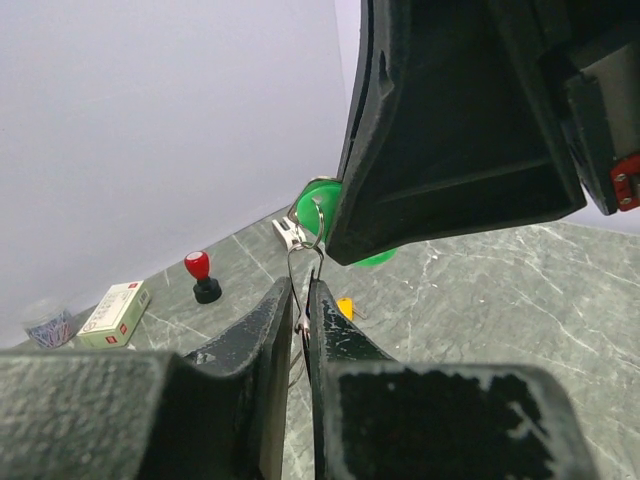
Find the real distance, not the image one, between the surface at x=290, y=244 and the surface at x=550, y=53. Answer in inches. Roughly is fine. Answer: 24 inches
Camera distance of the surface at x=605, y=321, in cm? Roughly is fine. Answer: 44 centimeters
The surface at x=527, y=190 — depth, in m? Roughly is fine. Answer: 0.11 meters
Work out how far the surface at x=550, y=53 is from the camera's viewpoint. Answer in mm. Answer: 72 millimeters
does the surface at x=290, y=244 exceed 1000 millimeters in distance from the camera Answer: no
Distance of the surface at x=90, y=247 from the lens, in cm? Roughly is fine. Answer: 65 centimeters
